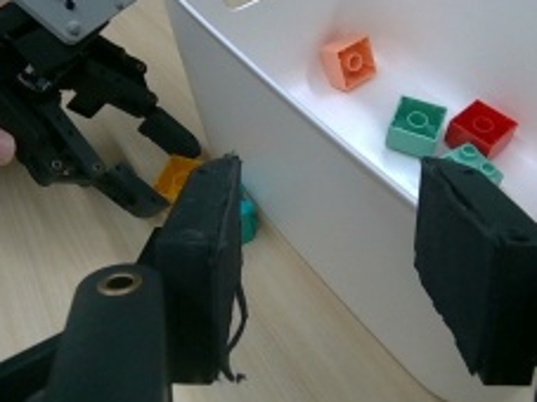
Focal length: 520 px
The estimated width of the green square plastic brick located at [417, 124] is 33 millimeters.
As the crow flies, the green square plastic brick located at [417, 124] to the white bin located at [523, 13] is 92 millimeters.
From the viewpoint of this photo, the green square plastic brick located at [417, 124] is 344 millimeters away.
